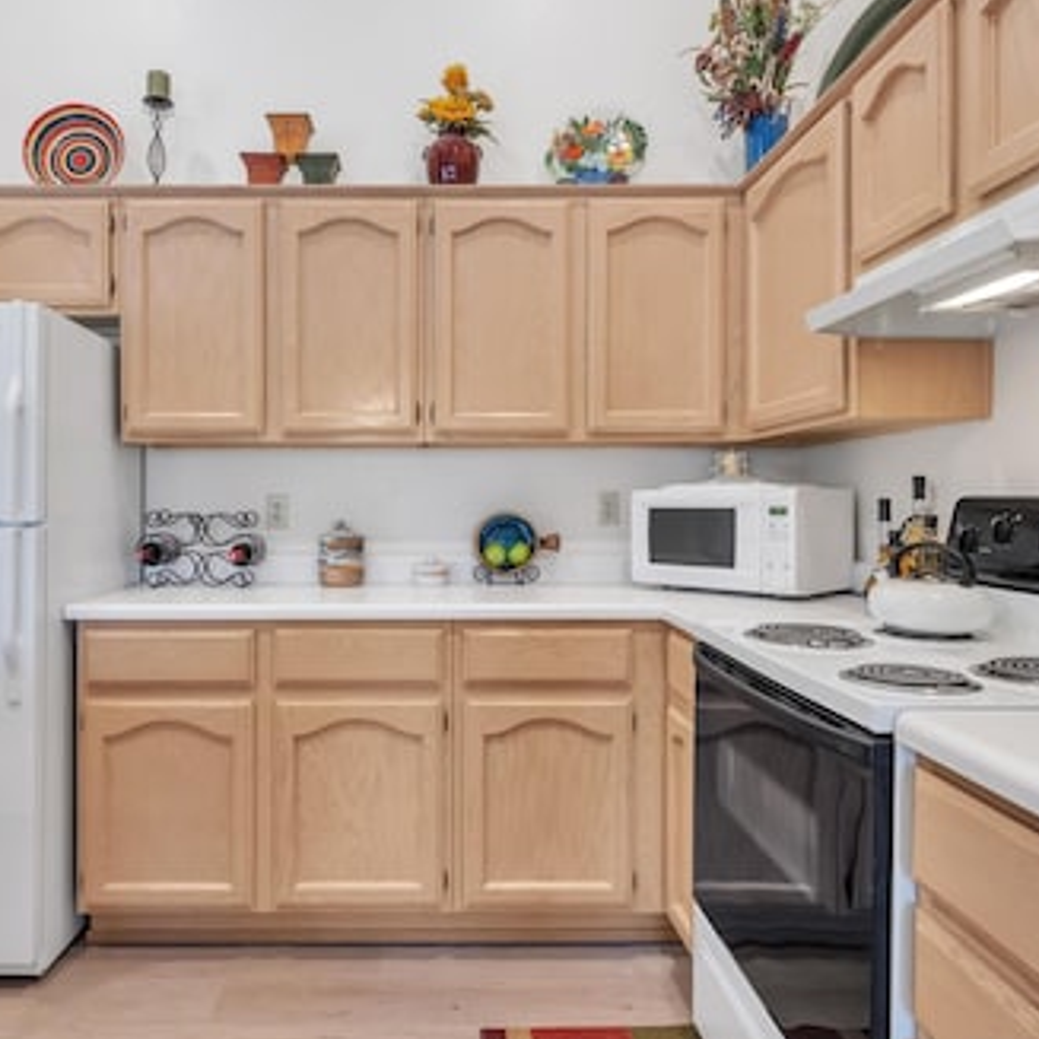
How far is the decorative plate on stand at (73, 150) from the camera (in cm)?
280.3
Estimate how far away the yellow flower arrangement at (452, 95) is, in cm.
266.4
